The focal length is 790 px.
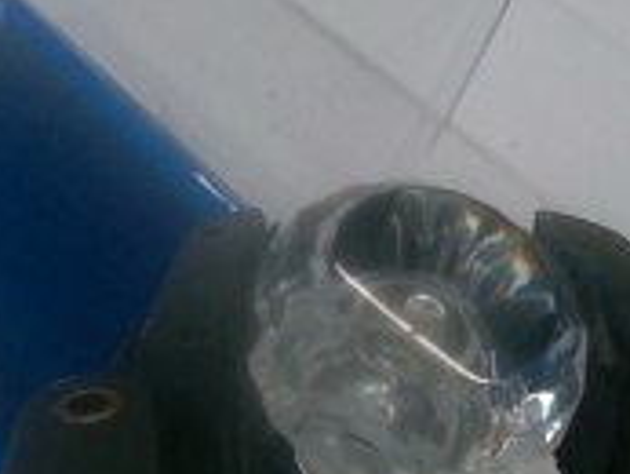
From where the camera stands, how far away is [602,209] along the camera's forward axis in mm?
227

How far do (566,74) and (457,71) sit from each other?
10.9 cm

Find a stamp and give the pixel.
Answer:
[420,348]

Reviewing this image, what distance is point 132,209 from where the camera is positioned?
0.19 metres

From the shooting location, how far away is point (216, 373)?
0.244 ft

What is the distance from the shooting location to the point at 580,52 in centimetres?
26.2

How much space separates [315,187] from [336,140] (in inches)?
0.77

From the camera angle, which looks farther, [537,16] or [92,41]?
[537,16]

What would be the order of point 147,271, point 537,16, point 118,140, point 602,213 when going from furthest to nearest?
point 537,16 > point 602,213 > point 118,140 > point 147,271

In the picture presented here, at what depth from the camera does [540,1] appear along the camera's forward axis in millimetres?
276

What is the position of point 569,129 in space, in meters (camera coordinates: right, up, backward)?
(0.079, 0.033, -0.243)

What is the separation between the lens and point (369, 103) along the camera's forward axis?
241 mm

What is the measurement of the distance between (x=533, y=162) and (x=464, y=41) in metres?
0.09

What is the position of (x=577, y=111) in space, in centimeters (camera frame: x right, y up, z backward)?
(8.2, 3.9, -24.7)

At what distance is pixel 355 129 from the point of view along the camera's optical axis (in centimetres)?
23.4

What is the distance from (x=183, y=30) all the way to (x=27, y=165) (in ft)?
0.25

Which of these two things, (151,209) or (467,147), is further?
(467,147)

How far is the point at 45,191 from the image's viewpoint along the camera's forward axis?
195 millimetres
